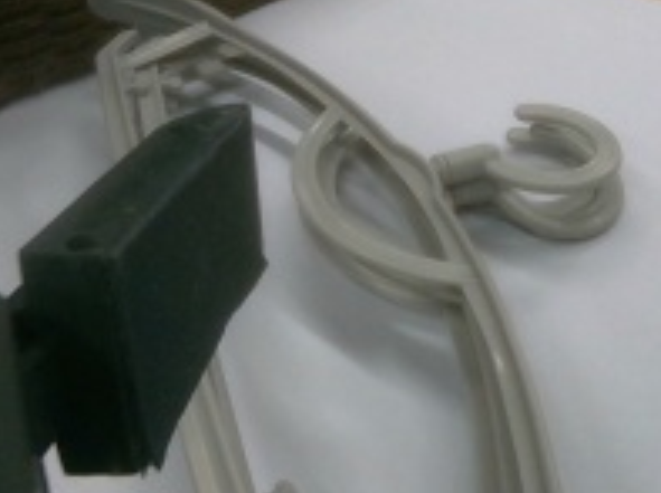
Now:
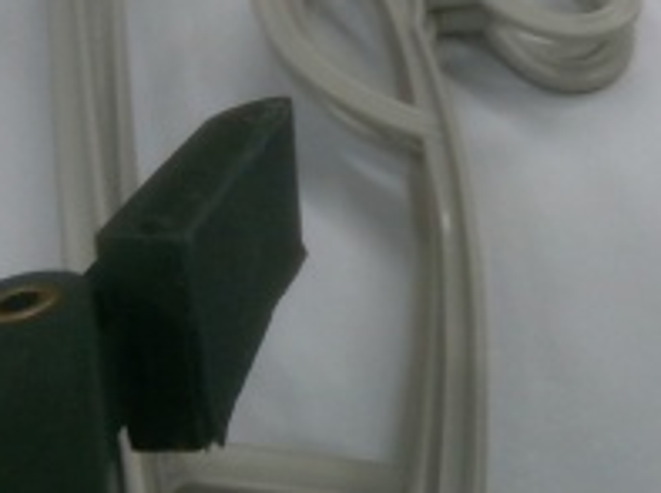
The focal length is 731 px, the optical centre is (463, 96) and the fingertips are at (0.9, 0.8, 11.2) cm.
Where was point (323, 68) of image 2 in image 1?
[359, 239]
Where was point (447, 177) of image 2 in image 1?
[489, 315]
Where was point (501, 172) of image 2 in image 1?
[532, 315]
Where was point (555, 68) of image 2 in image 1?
[560, 221]
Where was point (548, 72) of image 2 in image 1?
[555, 225]
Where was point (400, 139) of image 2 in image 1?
[441, 293]
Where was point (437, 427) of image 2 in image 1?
out of view
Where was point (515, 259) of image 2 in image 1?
[560, 389]
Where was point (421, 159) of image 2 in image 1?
[461, 309]
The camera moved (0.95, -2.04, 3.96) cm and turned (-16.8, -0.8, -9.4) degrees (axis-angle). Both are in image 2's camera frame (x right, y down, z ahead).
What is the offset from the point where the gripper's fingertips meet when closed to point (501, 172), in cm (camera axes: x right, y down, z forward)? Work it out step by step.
In image 1: (532, 315)
Lens distortion: small
Corrected for the turn = (532, 315) rotated by (16.8, 0.8, 9.4) degrees = (521, 104)
Disparity in y = 104 - 172 = -68 px
Pixels from centre = 104 - 96 = 8 px
Depth = (focal length · move down - pixels from centre · move ahead) / disparity = (731 · (-2.04) - 8 · 3.96) / (-68) = (-1491.24 - 31.68) / (-68) = -1522.92 / (-68) = 22.4 cm
Right of the camera = (x - centre x) · depth / focal length = (501 - 463) · 22.4 / 731 = 1.2 cm
Down from the camera = (y - centre y) · depth / focal length = (172 - 96) · 22.4 / 731 = 2.3 cm
Offset = (right, down, depth) - fingertips = (1.2, 2.3, 22.4) - (0.9, 0.8, 11.2) = (0.3, 1.5, 11.2) cm
Between the fingers? no
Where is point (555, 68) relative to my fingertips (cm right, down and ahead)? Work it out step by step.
In image 1: (560, 221)
Lens distortion: small
Corrected for the turn = (560, 221) rotated by (16.8, 0.8, 9.4) degrees = (565, 21)
Disparity in y = 21 - 68 = -47 px
Pixels from centre = 21 - 96 = -75 px
Depth = (focal length · move down - pixels from centre · move ahead) / disparity = (731 · (-2.04) - (-75) · 3.96) / (-47) = (-1491.24 - (-297)) / (-47) = -1194.24 / (-47) = 25.4 cm
Right of the camera = (x - centre x) · depth / focal length = (555 - 463) · 25.4 / 731 = 3.2 cm
Down from the camera = (y - centre y) · depth / focal length = (68 - 96) · 25.4 / 731 = -1.0 cm
Offset = (right, down, depth) - fingertips = (3.2, -1.0, 25.4) - (0.9, 0.8, 11.2) = (2.3, -1.8, 14.2) cm
Between the fingers? no
